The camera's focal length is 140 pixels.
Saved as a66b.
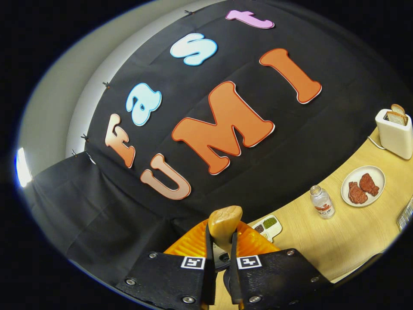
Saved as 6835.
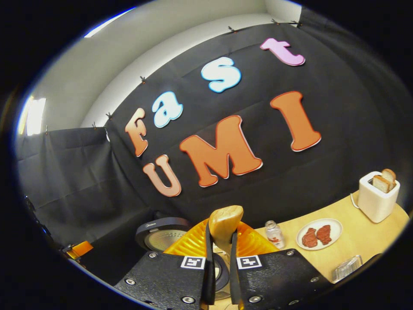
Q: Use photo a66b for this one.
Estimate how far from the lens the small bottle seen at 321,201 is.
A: 11.3 inches
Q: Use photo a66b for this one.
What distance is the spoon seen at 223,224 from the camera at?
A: 4.7 inches
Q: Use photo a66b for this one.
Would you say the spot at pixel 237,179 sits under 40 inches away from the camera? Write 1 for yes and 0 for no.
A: 1
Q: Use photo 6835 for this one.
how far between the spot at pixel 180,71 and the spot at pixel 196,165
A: 26.0 inches
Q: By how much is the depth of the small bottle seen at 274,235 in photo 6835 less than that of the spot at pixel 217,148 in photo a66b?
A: 8.9 inches
